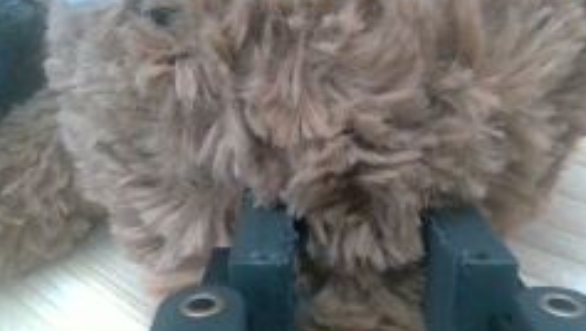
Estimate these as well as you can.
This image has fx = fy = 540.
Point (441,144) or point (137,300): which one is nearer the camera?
point (441,144)
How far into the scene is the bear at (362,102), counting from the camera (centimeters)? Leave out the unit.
8.2
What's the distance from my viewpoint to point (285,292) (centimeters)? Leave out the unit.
7.4
